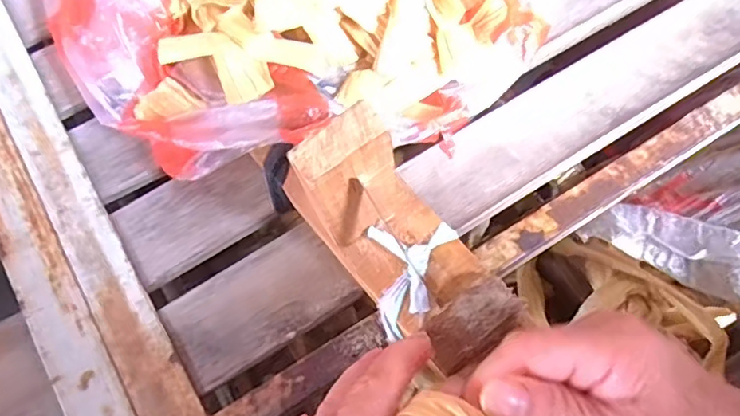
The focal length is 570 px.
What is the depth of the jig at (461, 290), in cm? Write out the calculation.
Opposite edges: (314, 134), (484, 356)
True size ~ 13.7 cm
Size in pixels = sqrt((484 - 314)**2 + (356 - 134)**2) = 280 px
Distance = focal length * true size / size in pixels = 570 * 13.7 / 280 = 27.9 cm
